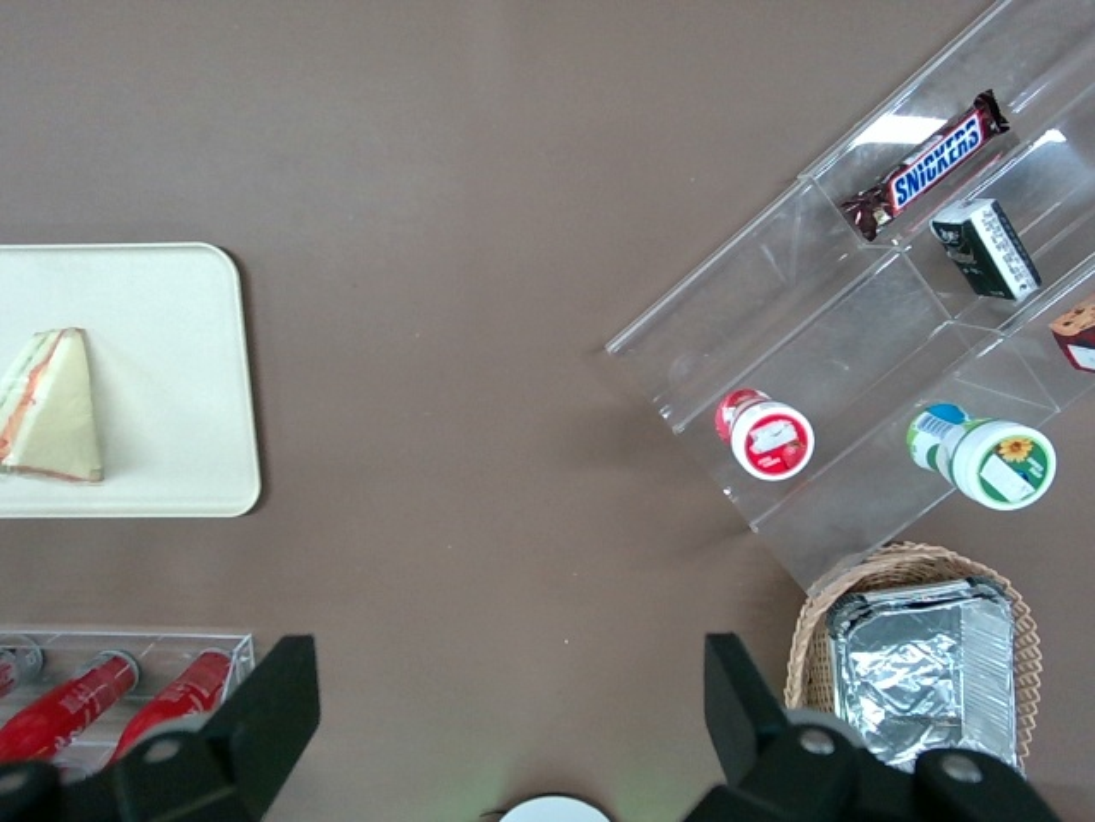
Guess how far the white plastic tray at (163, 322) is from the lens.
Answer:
roughly 24 inches
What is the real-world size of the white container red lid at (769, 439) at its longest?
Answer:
roughly 3 inches
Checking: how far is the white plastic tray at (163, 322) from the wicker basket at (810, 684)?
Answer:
roughly 27 inches
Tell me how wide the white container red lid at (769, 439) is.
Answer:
roughly 2 inches
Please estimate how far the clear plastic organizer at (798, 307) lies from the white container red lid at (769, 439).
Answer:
roughly 9 inches
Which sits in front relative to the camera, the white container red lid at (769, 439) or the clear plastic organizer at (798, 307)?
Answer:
the white container red lid
